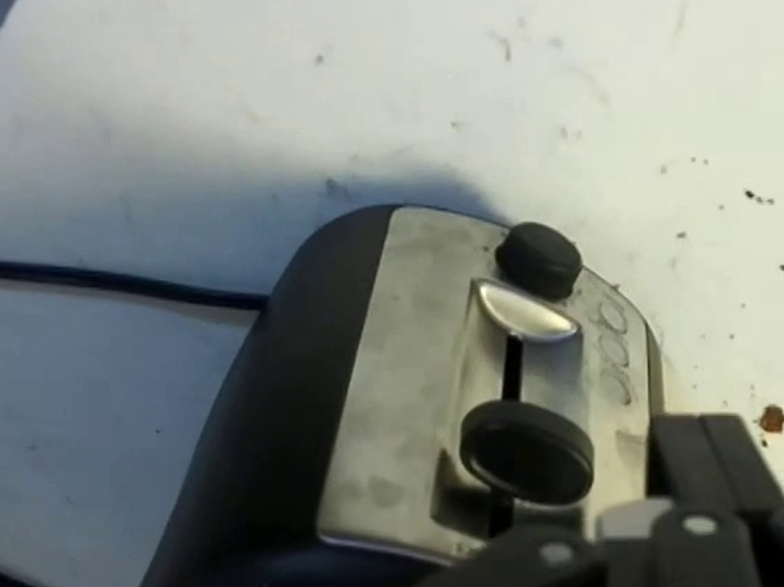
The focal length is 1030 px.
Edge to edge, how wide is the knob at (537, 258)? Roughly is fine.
About 3 centimetres, judging by the image.
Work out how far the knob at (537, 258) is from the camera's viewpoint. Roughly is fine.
It's 34 centimetres away.
